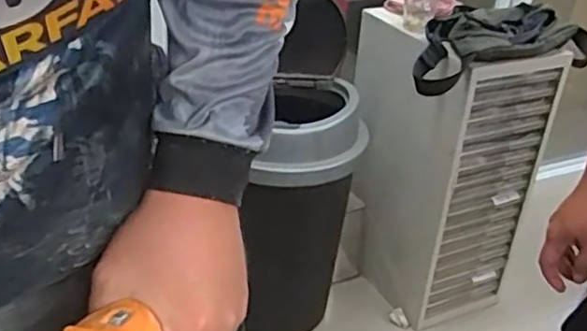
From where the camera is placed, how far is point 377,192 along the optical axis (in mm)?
1700

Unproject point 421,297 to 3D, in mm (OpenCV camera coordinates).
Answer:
(316, 328, 1620)

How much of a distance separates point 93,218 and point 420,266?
1.278m

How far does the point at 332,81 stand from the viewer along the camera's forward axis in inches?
59.41

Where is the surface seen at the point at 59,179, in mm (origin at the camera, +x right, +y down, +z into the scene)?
(-128, 8, 361)

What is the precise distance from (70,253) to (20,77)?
144 millimetres

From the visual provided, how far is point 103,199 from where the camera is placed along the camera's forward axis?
0.405 m

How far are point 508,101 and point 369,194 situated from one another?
429 millimetres

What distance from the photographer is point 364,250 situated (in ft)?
5.976

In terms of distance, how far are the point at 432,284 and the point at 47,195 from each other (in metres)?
1.341

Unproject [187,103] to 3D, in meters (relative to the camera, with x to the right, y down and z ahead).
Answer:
(-0.069, -0.040, 0.432)

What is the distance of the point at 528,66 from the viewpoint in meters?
1.432

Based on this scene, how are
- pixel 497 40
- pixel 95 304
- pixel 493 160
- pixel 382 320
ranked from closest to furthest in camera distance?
pixel 95 304, pixel 497 40, pixel 493 160, pixel 382 320

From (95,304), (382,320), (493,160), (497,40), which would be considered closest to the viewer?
(95,304)

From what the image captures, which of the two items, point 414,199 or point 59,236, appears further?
point 414,199

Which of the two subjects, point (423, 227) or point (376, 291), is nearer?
point (423, 227)

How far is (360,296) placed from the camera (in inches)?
71.50

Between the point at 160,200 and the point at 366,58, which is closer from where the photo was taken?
the point at 160,200

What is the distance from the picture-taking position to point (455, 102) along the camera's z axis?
138.6cm

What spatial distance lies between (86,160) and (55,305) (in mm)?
172

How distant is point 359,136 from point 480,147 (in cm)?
29.0

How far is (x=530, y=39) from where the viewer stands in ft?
4.600

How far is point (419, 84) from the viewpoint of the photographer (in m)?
1.333
